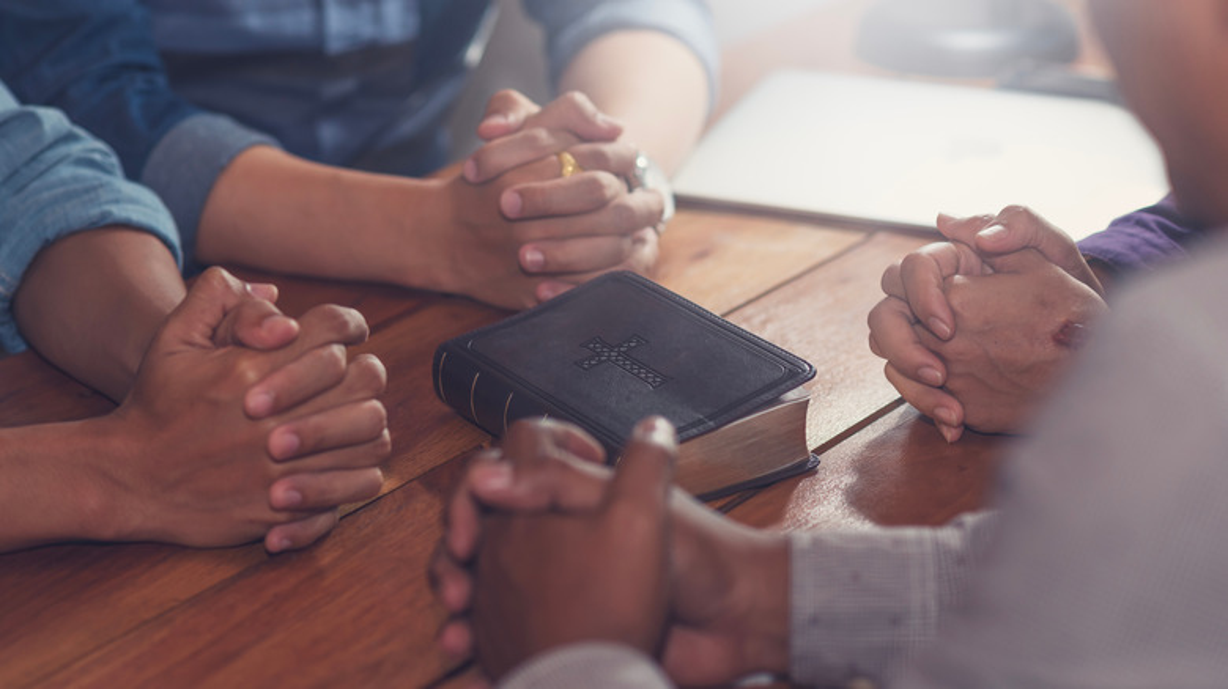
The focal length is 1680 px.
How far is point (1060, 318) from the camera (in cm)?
78.1
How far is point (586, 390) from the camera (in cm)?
74.9
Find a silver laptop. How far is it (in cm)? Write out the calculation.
Position in the image: (924, 153)
Edges: (698, 148), (1161, 162)
Size in pixels = sqrt((1161 - 698)**2 + (162 - 148)**2) = 463 px
Physical size ~ 28.0 cm
Distance from the camera = focal length * physical size / size in pixels = 1680 * 28.0 / 463 = 101.6 cm
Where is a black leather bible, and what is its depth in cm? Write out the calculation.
Position in the image: (638, 379)
Edges: (446, 342), (805, 414)
Size in pixels = sqrt((805 - 446)**2 + (414 - 342)**2) = 366 px
Physical size ~ 16.6 cm
Distance from the camera = focal length * physical size / size in pixels = 1680 * 16.6 / 366 = 76.2 cm
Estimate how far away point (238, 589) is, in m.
0.705
